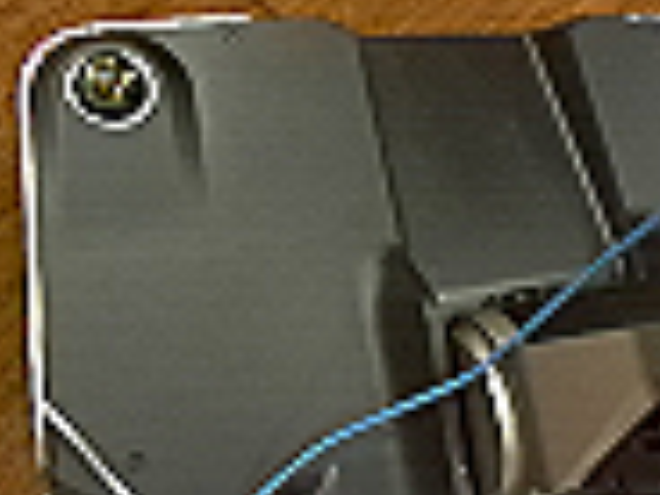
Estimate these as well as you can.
camera to the spot at (204,254) longer than camera to the spot at (520,197)? Write 1 for yes and 0 for no.

0

Is it the spot at (541,233) or the spot at (505,355) that's farther from the camera?

the spot at (541,233)

The spot at (520,197) to the spot at (434,175), how far? Give it in cm.

7.2 centimeters

Give me the range from the camera to the spot at (154,139). Give it in cm.

43.5 centimeters

For the spot at (75,455) and the spot at (434,175), whose distance to the camera is larger?

the spot at (434,175)

Measure the spot at (541,233) to the spot at (505,355), straight line. Give it in cm.

18.2 centimeters

